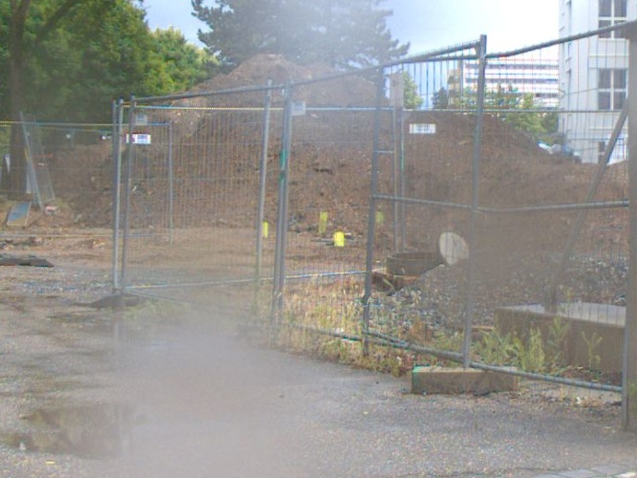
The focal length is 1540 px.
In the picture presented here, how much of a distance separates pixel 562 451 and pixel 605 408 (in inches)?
37.4

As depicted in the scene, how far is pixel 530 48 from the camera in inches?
343

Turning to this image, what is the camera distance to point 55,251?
77.0 ft

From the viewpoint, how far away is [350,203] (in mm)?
29779

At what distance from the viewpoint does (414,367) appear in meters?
9.79

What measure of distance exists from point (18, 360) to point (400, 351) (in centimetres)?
269

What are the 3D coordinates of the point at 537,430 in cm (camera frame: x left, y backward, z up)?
(-107, -754, -90)

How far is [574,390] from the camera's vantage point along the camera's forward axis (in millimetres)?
8680

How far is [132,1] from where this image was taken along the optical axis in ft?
123

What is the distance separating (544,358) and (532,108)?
808 centimetres

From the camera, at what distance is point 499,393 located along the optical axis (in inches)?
344

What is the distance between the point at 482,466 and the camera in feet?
22.5

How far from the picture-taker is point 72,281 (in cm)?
1914

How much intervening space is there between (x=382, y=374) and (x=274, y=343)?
203cm

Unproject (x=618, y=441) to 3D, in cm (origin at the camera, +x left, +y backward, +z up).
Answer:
(-143, -728, -92)

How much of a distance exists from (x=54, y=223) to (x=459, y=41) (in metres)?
21.0

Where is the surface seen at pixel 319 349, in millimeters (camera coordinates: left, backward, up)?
(-14, -11116, -752)
